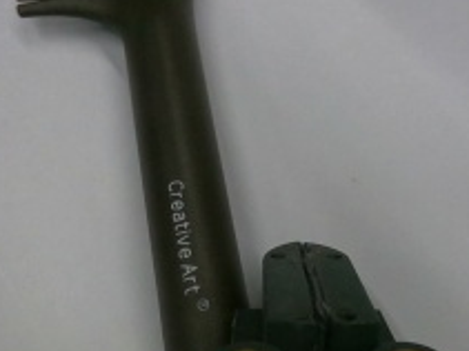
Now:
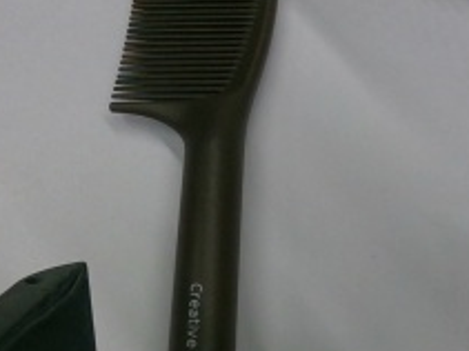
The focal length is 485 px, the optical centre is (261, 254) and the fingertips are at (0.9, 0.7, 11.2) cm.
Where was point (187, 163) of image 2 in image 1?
[130, 57]
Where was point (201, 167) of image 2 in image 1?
[149, 50]
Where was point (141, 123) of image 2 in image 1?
[60, 28]
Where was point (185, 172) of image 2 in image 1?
[130, 70]
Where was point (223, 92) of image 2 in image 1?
out of view
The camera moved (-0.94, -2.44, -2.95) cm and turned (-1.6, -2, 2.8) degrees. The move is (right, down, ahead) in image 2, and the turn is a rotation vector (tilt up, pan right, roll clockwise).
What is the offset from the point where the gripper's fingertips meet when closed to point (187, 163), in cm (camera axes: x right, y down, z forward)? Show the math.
Match in image 1: (130, 57)
Lens distortion: small
With the camera's turn undone = (130, 57) rotated by (1.6, 2, -2.8) degrees = (137, 49)
Parallax in y = 49 - 163 = -114 px
Pixels from centre = 49 - 254 = -205 px
Depth = (focal length * move down - pixels from centre * move ahead) / parallax = (485 * (-2.44) - (-205) * (-2.95)) / (-114) = (-1183.4 - 604.75) / (-114) = -1788.15 / (-114) = 15.7 cm
Right of the camera = (x - centre x) * depth / focal length = (187 - 261) * 15.7 / 485 = -2.4 cm
Down from the camera = (y - centre y) * depth / focal length = (163 - 254) * 15.7 / 485 = -2.9 cm
Offset = (right, down, depth) - fingertips = (-2.4, -2.9, 15.7) - (0.9, 0.7, 11.2) = (-3.3, -3.6, 4.5) cm
Between the fingers? no
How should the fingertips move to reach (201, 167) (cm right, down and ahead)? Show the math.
Match in image 1: (149, 50)
Lens distortion: small
With the camera's turn undone = (149, 50) rotated by (1.6, 2, -2.8) degrees = (155, 41)
Parallax in y = 41 - 167 = -126 px
Pixels from centre = 41 - 254 = -213 px
Depth = (focal length * move down - pixels from centre * move ahead) / parallax = (485 * (-2.44) - (-213) * (-2.95)) / (-126) = (-1183.4 - 628.35) / (-126) = -1811.75 / (-126) = 14.4 cm
Right of the camera = (x - centre x) * depth / focal length = (201 - 261) * 14.4 / 485 = -1.8 cm
Down from the camera = (y - centre y) * depth / focal length = (167 - 254) * 14.4 / 485 = -2.6 cm
Offset = (right, down, depth) - fingertips = (-1.8, -2.6, 14.4) - (0.9, 0.7, 11.2) = (-2.7, -3.3, 3.2) cm
Between the fingers? no
